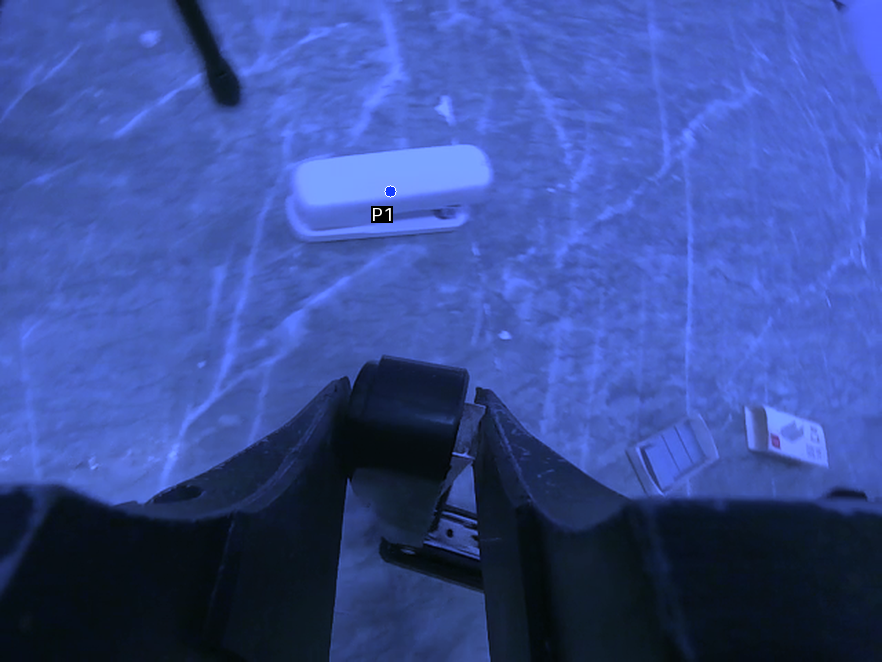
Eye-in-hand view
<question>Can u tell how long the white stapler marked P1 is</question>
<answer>About 10.9 centimeters.</answer>
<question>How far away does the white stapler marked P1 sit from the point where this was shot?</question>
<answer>About 27.1 centimeters.</answer>
